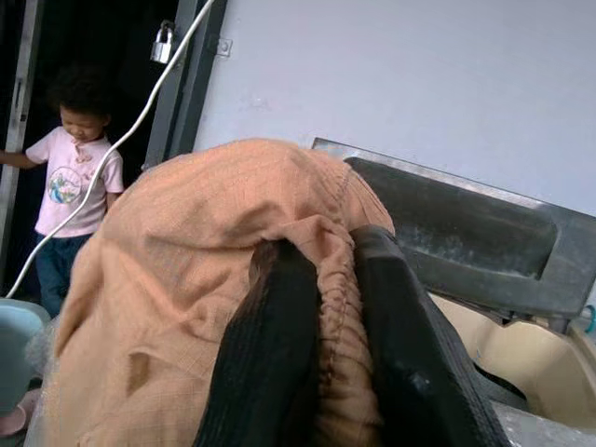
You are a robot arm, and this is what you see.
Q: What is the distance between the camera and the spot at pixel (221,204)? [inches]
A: 3.6 inches
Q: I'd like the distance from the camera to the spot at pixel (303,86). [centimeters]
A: 84.5 centimeters
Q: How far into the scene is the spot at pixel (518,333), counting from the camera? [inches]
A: 20.4 inches
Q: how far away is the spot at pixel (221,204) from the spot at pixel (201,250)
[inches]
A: 0.6 inches
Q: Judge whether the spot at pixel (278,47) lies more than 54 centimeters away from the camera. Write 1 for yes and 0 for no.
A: 1
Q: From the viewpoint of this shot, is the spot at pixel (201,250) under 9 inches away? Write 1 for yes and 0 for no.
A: 1
